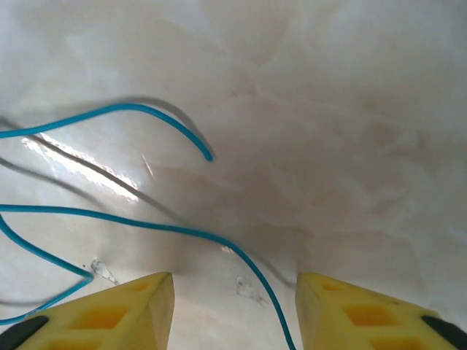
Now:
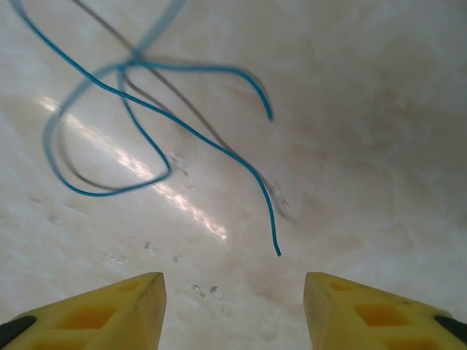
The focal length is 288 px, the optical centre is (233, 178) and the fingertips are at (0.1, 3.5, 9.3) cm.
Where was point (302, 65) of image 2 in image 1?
[239, 107]
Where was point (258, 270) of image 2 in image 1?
out of view
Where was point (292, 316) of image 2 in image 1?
out of view
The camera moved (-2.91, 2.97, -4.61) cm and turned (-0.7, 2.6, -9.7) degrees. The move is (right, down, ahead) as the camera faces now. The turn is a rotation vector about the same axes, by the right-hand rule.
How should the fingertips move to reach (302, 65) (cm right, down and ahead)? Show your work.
In image 1: (239, 107)
Lens distortion: small
Without the rotation = (239, 107) rotated by (0.7, -2.6, 9.7) degrees = (238, 104)
Shift in x = 238 - 302 = -64 px
Pixels from centre = 238 - 233 = 5 px
Depth = (focal length * move right - pixels from centre * move ahead) / shift = (288 * (-2.91) - 5 * (-4.61)) / (-64) = (-838.08 - (-23.05)) / (-64) = -815.03 / (-64) = 12.7 cm
Right of the camera = (x - centre x) * depth / focal length = (302 - 233) * 12.7 / 288 = 3.0 cm
Down from the camera = (y - centre y) * depth / focal length = (65 - 178) * 12.7 / 288 = -5.0 cm
Offset = (right, down, depth) - fingertips = (3.0, -5.0, 12.7) - (0.1, 3.5, 9.3) = (2.9, -8.5, 3.4) cm
Between the fingers? no
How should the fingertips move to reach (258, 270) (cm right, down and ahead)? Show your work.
In image 1: out of view, so can't triangulate
Depth by eye: about 16.3 cm
Right of the camera = (x - centre x) * depth / focal length = (258 - 233) * 16.3 / 288 = 1.4 cm
Down from the camera = (y - centre y) * depth / focal length = (270 - 178) * 16.3 / 288 = 5.2 cm
Offset = (right, down, depth) - fingertips = (1.4, 5.2, 16.3) - (0.1, 3.5, 9.3) = (1.3, 1.7, 7.0) cm
Between the fingers? no
